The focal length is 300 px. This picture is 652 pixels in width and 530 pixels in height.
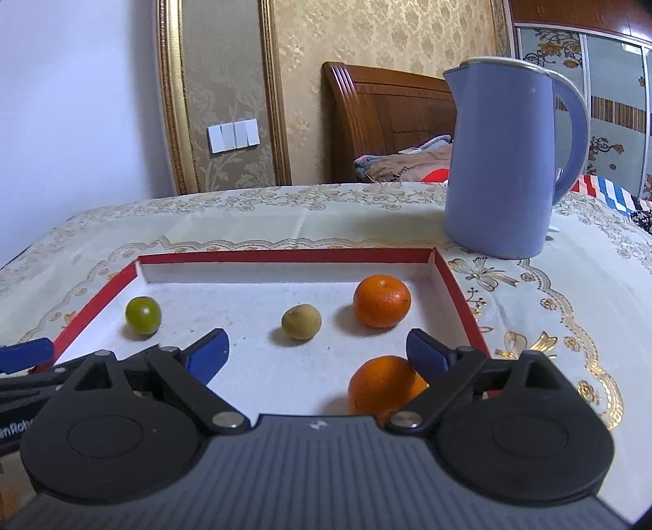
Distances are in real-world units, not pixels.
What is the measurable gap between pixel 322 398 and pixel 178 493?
158 millimetres

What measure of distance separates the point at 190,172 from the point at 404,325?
859mm

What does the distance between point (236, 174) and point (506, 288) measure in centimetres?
91.8

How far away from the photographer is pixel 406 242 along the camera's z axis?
14.37 inches

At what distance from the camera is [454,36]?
4.931 ft

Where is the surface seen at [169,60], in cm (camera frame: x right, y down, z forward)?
(-44.5, -59.2, 69.1)

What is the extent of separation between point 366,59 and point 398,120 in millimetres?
336

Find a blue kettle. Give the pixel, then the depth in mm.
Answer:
(501, 163), 283 mm

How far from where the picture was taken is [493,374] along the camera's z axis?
76 millimetres

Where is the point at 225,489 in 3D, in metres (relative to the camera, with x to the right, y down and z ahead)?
(-0.015, 0.038, 0.037)

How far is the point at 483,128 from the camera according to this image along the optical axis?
0.28m

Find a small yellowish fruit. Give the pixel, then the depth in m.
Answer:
(302,322), 0.219 m

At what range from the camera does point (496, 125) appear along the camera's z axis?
0.27 m

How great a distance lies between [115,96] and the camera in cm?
70.7

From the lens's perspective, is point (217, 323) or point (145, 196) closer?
point (217, 323)

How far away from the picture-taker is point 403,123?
1294 mm

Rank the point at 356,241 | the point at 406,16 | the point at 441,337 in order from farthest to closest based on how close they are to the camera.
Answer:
1. the point at 406,16
2. the point at 356,241
3. the point at 441,337

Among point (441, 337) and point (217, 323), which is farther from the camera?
point (217, 323)

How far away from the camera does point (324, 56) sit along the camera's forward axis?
3.481 feet
